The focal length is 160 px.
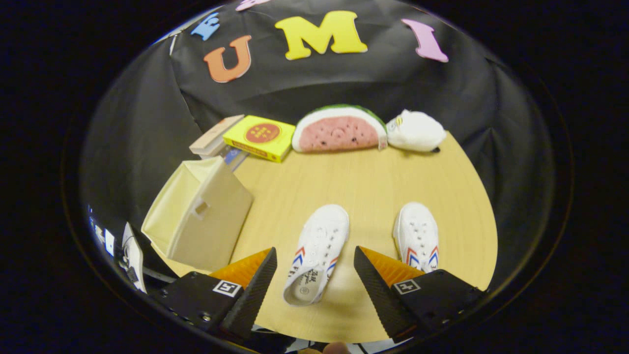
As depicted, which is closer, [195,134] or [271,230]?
[271,230]

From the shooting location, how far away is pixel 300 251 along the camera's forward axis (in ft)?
0.799

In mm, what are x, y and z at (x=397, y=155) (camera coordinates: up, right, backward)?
(92, 252, -463)

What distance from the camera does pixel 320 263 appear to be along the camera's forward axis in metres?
0.219

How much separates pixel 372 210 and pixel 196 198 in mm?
371

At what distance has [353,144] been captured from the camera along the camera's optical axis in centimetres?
47.4

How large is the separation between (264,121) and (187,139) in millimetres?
709

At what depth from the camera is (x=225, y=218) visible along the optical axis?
310 mm

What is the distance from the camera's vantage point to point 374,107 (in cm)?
63.4

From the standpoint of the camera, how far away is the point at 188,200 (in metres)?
0.358

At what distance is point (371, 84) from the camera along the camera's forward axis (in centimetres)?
54.8

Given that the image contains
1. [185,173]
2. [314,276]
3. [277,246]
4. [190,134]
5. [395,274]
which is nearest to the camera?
[395,274]

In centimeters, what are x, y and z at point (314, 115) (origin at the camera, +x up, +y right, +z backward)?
(22.4, -1.3, -44.0)

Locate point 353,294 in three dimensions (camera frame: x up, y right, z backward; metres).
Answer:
(-0.239, 0.063, -0.209)

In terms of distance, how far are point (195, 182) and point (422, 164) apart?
2.344 ft

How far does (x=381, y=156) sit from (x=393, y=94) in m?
0.395

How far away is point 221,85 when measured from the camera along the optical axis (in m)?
0.625

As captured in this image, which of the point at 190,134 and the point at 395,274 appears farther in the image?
the point at 190,134

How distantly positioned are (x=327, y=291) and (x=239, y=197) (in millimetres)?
323

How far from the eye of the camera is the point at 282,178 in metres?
0.462

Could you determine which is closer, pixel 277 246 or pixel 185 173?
pixel 277 246

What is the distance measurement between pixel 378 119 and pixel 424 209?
1.101 ft

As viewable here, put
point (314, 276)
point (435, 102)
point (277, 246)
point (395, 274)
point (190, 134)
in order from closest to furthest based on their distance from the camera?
1. point (395, 274)
2. point (314, 276)
3. point (277, 246)
4. point (435, 102)
5. point (190, 134)
